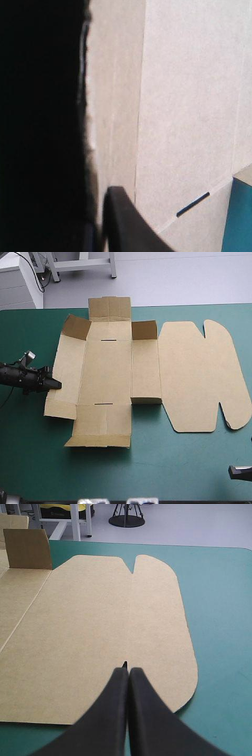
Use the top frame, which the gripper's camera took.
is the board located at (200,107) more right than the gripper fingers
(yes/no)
yes

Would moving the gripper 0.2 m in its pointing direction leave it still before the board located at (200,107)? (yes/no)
no

